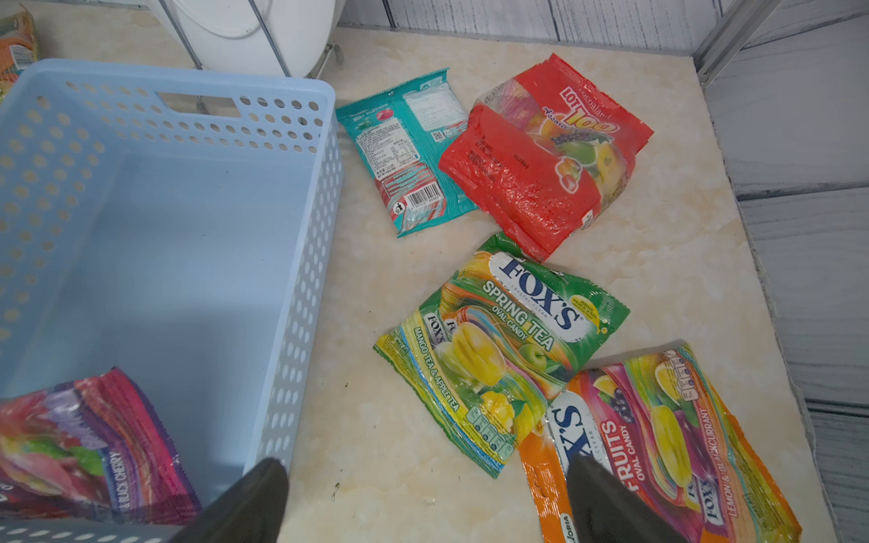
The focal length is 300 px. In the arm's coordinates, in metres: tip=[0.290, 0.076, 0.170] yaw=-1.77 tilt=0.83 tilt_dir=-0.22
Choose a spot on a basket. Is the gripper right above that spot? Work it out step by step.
Basket: pixel (173, 176)
Going straight down, the gripper lands at: (425, 435)
Error right in the picture ~ -0.253 m
Error up in the picture ~ 0.216 m
Picture right, in the arm's axes = (cos(yaw), sin(yaw)) = (cos(-1.77), sin(-1.77)) = (-0.198, -0.980)
Picture up, in the arm's axes = (-sin(yaw), cos(yaw)) = (0.980, -0.198)
Move = error right * picture right + error up * picture up = -0.253 * (-0.198, -0.980) + 0.216 * (0.980, -0.198) = (0.262, 0.205) m
Goal = tip + move = (0.290, 0.076) + (0.262, 0.205) = (0.552, 0.281) m
Length of the move = sqrt(0.262**2 + 0.205**2) = 0.333 m
Lined up (within 0.02 m)? 0.333 >= 0.02, so no
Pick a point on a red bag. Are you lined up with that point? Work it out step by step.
Red bag: pixel (541, 161)
Going straight down, the gripper lands at: (425, 435)
Error right in the picture ~ 0.093 m
Error up in the picture ~ 0.197 m
Picture right, in the arm's axes = (cos(yaw), sin(yaw)) = (cos(-1.77), sin(-1.77)) = (-0.198, -0.980)
Picture up, in the arm's axes = (-sin(yaw), cos(yaw)) = (0.980, -0.198)
Move = error right * picture right + error up * picture up = 0.093 * (-0.198, -0.980) + 0.197 * (0.980, -0.198) = (0.175, -0.130) m
Goal = tip + move = (0.290, 0.076) + (0.175, -0.130) = (0.465, -0.054) m
Length of the move = sqrt(0.175**2 + (-0.130)**2) = 0.218 m
Lined up (within 0.02 m)? 0.218 >= 0.02, so no
